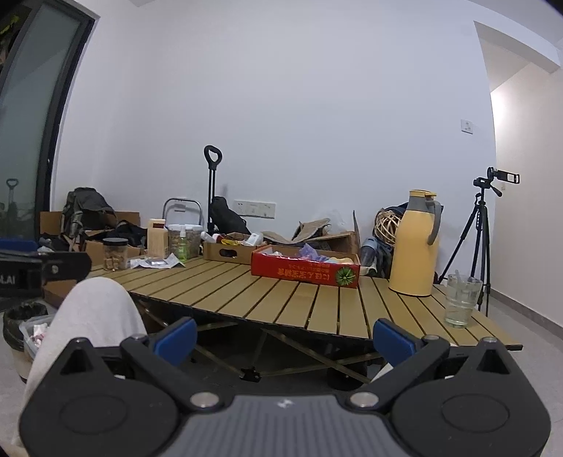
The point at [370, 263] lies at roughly 106 cm from the camera.
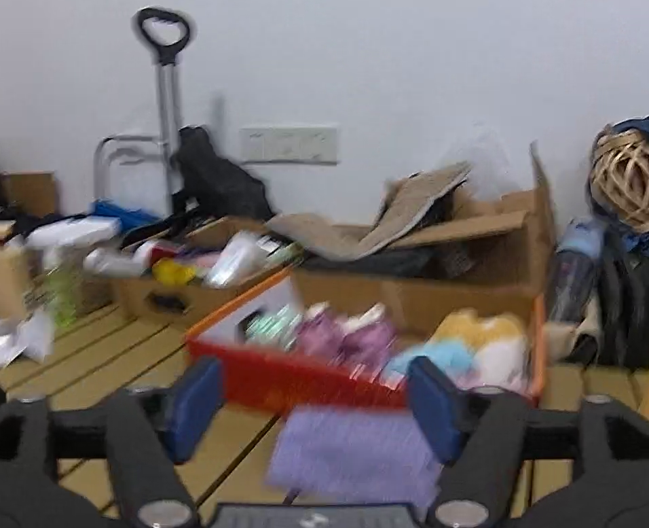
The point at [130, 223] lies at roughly 125 cm from the camera.
